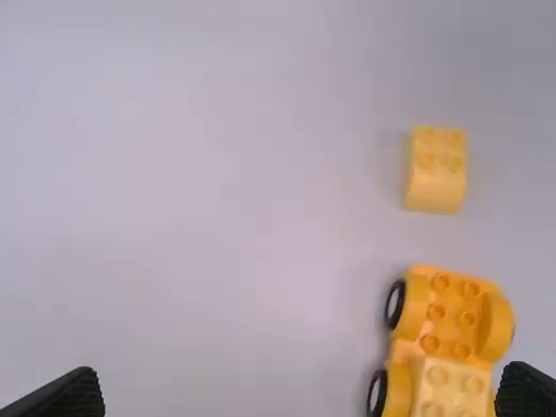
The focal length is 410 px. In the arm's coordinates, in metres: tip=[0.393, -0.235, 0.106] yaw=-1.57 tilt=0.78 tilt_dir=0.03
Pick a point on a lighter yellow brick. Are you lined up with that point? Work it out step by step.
Lighter yellow brick: at (446, 409)
Where the gripper would land if lowered vertically: (307, 380)
Error right in the image ≈ 0.063 m
Error up in the image ≈ -0.012 m
Image right, in the arm's axes = (cos(yaw), sin(yaw)) = (cos(-1.57), sin(-1.57)) = (0.001, -1.000)
Image up, in the arm's axes = (-sin(yaw), cos(yaw)) = (1.000, 0.001)
Move = error right · image right + error up · image up = 0.063 · (0.001, -1.000) + (-0.012) · (1.000, 0.001) = (-0.012, -0.063) m
Target = tip + move = (0.393, -0.235) + (-0.012, -0.063) = (0.381, -0.298) m
Length of the move = √((-0.012)² + (-0.063)²) = 0.064 m
Lined up (within 0.02 m)? 0.064 ≥ 0.02, so no
